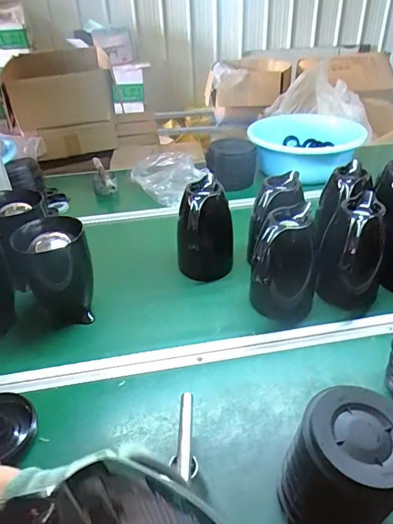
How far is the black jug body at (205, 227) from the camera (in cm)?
88.0
